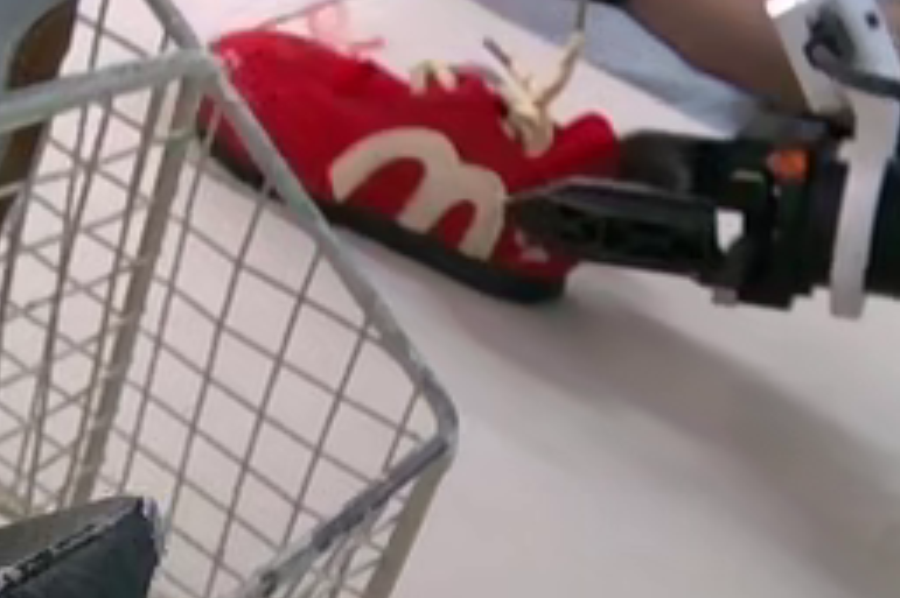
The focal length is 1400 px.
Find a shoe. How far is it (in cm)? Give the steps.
Pixel: (418, 166)
Edges: (361, 233), (430, 68)
Size in pixels = √((430 - 361)² + (233 - 68)²) = 179 px
Actual size ≈ 6.3 cm
Distance = focal length · actual size / size in pixels = 1400 · 6.3 / 179 = 49.3 cm
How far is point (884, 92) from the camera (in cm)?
45.7
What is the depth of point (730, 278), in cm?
47.8
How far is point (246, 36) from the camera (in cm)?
50.5
